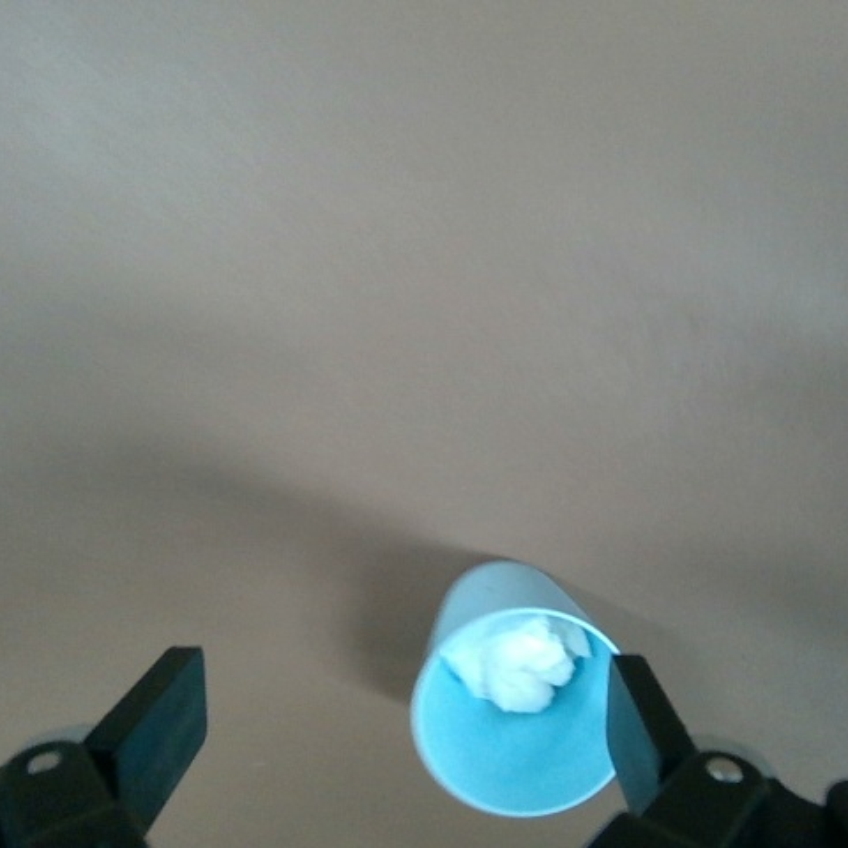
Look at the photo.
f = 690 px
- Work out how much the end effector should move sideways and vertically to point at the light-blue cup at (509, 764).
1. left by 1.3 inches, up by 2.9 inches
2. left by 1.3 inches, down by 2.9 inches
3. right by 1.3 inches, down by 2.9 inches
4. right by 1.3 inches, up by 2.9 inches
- 3.
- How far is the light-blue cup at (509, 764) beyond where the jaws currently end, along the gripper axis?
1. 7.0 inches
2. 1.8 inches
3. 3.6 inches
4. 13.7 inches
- 3.
